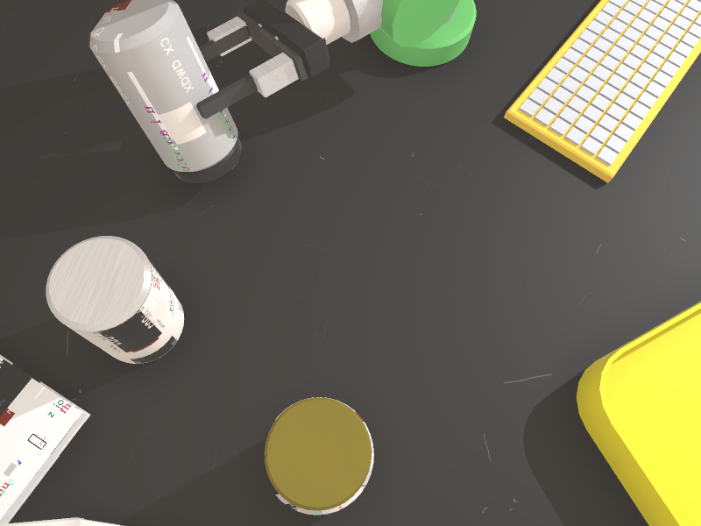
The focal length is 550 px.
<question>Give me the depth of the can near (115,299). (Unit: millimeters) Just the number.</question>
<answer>386</answer>
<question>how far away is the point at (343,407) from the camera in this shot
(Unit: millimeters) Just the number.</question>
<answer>365</answer>
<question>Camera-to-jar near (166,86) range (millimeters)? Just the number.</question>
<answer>437</answer>
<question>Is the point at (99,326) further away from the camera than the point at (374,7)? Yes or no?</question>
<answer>no</answer>
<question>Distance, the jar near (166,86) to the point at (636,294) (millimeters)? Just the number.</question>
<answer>465</answer>
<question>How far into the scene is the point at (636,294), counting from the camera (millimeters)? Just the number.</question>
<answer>526</answer>
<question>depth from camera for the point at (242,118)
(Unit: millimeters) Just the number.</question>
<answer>584</answer>
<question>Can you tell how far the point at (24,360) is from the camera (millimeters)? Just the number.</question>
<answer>474</answer>
